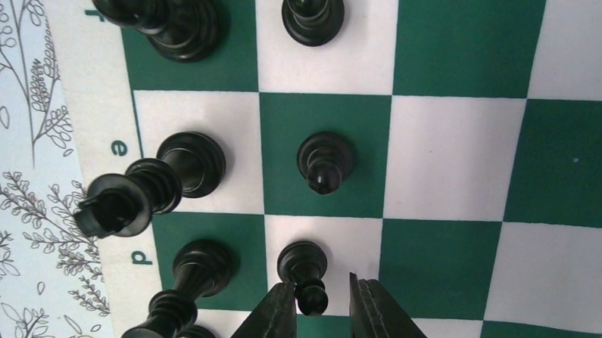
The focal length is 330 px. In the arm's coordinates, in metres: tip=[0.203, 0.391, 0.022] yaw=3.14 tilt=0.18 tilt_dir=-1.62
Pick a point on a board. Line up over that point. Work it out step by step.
Board: pixel (478, 94)
Going straight down, the gripper lands at: (329, 276)
Error right in the image ≈ 0.042 m
Error up in the image ≈ 0.057 m
Image right, in the arm's axes = (cos(yaw), sin(yaw)) = (cos(3.14), sin(3.14)) = (-1.000, 0.002)
Image up, in the arm's axes = (-sin(yaw), cos(yaw)) = (-0.002, -1.000)
Move = error right × image right + error up × image up = 0.042 × (-1.000, 0.002) + 0.057 × (-0.002, -1.000) = (-0.042, -0.057) m
Target = tip + move = (0.203, 0.391) + (-0.042, -0.057) = (0.161, 0.334) m
Distance to move = √((-0.042)² + (-0.057)²) = 0.071 m
Lined up before the move (within 0.02 m)? 0.071 ≥ 0.02, so no
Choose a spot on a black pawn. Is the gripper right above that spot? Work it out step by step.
Black pawn: pixel (301, 262)
Going straight down, the gripper lands at: (329, 276)
Error right in the image ≈ -0.008 m
Error up in the image ≈ 0.009 m
Image right, in the arm's axes = (cos(yaw), sin(yaw)) = (cos(3.14), sin(3.14)) = (-1.000, 0.002)
Image up, in the arm's axes = (-sin(yaw), cos(yaw)) = (-0.002, -1.000)
Move = error right × image right + error up × image up = -0.008 × (-1.000, 0.002) + 0.009 × (-0.002, -1.000) = (0.008, -0.009) m
Target = tip + move = (0.203, 0.391) + (0.008, -0.009) = (0.211, 0.382) m
Distance to move = √(0.008² + (-0.009)²) = 0.012 m
Lined up (within 0.02 m)? 0.012 < 0.02, so yes
